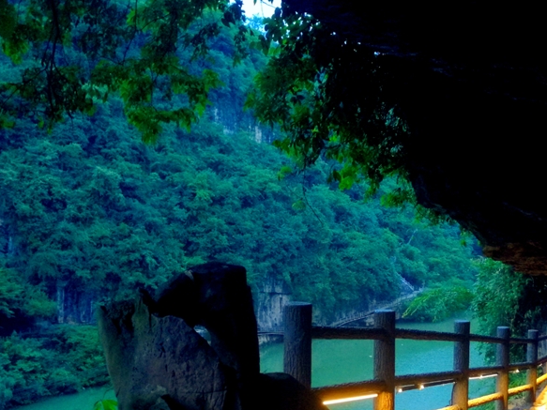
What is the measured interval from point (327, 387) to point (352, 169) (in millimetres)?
3052

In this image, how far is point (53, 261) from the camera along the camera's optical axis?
2223 cm

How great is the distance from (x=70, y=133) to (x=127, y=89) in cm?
2476

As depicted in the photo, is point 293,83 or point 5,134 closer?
point 293,83

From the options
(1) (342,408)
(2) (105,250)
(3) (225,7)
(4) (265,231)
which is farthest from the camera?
(4) (265,231)

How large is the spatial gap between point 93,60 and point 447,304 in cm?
1647

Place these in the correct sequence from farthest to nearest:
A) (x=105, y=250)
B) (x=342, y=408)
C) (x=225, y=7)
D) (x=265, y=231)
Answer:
(x=265, y=231) → (x=105, y=250) → (x=342, y=408) → (x=225, y=7)

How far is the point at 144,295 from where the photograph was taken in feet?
5.96

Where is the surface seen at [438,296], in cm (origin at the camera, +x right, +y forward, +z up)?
(676, 1846, -375)

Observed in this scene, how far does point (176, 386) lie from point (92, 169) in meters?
26.1

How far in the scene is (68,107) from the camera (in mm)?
3837

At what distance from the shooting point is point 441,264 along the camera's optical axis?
31.7 metres

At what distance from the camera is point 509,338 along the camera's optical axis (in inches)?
224

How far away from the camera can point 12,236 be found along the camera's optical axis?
23065 millimetres

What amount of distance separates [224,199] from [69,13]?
24.5 metres

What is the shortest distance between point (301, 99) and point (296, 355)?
9.73 ft

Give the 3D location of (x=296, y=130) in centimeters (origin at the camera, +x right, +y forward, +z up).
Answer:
(26, 509, 77)

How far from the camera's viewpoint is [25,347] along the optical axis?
19.3 m

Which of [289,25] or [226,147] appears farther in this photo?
[226,147]

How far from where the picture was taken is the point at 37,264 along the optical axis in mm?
22055

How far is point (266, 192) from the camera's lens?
2981cm

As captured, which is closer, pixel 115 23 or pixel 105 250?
pixel 115 23

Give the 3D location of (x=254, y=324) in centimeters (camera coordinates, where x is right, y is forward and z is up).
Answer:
(-7, 185, -48)
